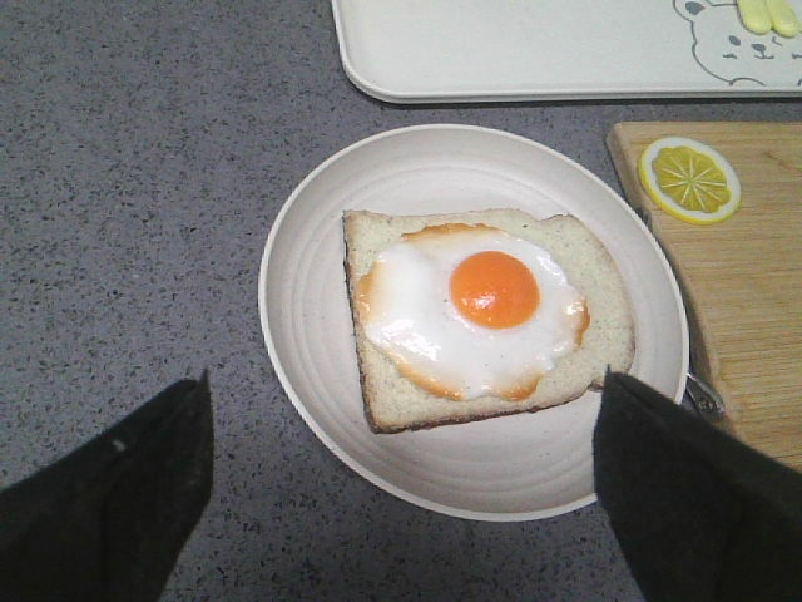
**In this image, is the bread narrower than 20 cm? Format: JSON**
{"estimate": true}

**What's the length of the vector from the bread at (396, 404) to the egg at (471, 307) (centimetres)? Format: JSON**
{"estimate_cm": 5.5}

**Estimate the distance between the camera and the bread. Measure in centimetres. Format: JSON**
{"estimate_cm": 26.0}

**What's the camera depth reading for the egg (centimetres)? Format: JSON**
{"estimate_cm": 27.8}

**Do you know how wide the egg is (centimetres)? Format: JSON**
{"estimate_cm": 8.9}

